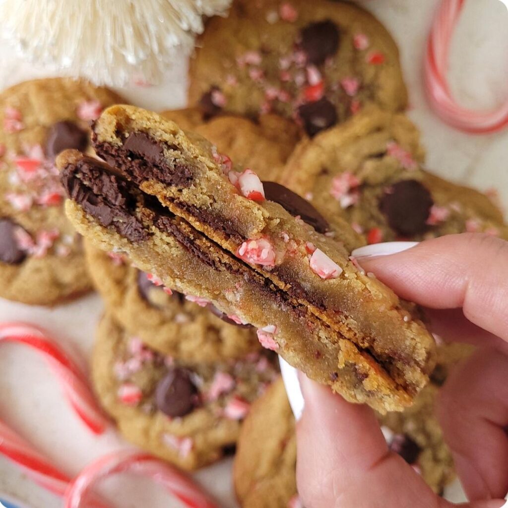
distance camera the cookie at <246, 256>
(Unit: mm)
154mm
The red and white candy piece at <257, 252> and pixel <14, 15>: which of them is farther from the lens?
pixel <14, 15>
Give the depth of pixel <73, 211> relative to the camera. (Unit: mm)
154mm
